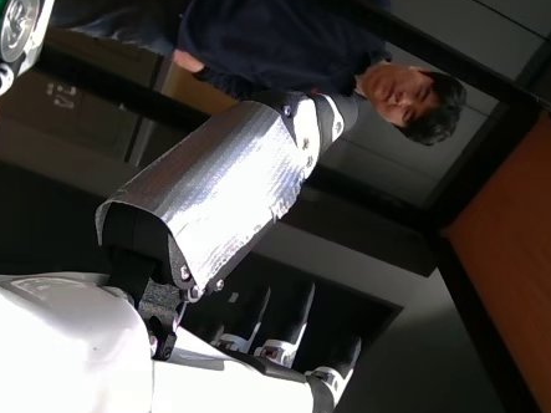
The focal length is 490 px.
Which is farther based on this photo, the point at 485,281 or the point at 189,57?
the point at 189,57

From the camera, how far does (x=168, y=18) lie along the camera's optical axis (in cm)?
131.8

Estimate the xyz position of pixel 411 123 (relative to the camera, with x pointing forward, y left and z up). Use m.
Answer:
(1.259, -0.343, 0.210)

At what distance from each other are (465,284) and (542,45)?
2.09 meters

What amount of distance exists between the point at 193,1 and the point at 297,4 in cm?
27.3

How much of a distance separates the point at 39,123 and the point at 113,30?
3.310 ft

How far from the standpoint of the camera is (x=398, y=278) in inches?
111.00

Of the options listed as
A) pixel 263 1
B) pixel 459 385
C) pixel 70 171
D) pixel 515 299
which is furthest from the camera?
pixel 459 385

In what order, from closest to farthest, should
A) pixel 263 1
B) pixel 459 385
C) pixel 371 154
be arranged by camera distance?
1. pixel 263 1
2. pixel 371 154
3. pixel 459 385

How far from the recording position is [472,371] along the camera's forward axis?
3.37m

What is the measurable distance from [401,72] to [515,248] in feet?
1.97

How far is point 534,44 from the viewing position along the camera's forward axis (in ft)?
8.05

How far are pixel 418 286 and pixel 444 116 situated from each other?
1.83 metres

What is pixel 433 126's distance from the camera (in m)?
1.24

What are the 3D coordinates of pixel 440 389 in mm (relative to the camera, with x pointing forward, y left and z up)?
(3482, -1172, -1305)

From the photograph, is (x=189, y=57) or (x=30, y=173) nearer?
(x=189, y=57)

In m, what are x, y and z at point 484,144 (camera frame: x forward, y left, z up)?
(0.897, -0.377, 0.111)

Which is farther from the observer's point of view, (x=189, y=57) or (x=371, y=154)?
(x=371, y=154)

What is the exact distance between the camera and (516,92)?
0.83 m

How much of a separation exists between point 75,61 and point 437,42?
1.925 feet

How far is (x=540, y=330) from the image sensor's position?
690mm

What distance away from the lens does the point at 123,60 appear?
1968mm

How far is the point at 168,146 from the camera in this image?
90.53 inches
